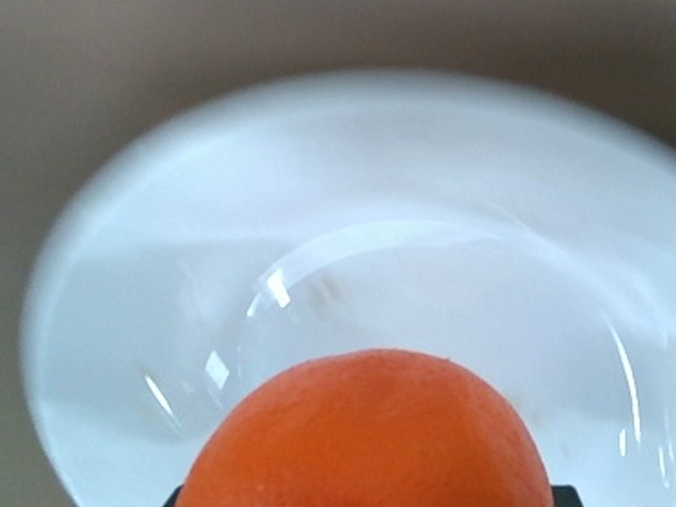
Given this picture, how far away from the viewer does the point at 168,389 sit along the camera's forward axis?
0.23 m

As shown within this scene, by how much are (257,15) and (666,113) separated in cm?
10.4

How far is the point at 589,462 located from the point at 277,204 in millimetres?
129

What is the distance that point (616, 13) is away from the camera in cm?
15.7

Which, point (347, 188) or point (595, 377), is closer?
point (347, 188)

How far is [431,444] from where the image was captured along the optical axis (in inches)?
4.70

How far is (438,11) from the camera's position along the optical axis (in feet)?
0.55

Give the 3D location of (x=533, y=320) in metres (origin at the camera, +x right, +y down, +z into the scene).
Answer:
(0.056, 0.019, 0.197)

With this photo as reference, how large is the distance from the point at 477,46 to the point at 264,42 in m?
0.05

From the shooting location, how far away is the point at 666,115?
6.54 inches

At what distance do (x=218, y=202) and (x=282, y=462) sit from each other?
3.42 inches

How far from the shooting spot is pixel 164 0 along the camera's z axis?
0.592 ft

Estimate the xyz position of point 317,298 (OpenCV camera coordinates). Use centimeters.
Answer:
(-0.6, 1.3, 20.9)

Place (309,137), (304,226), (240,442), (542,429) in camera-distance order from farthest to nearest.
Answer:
(542,429)
(304,226)
(309,137)
(240,442)

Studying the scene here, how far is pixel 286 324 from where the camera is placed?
8.54 inches

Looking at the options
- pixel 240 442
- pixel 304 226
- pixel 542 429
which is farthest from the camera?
pixel 542 429

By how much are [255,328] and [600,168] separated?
113 mm

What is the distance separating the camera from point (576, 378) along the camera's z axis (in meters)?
0.20

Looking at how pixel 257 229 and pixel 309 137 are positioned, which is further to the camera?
pixel 257 229

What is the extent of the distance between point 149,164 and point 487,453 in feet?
0.35

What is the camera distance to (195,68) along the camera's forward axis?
188mm

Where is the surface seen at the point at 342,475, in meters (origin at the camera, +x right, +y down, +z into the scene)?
(0.001, 0.036, 0.116)

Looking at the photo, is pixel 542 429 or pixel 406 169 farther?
pixel 542 429
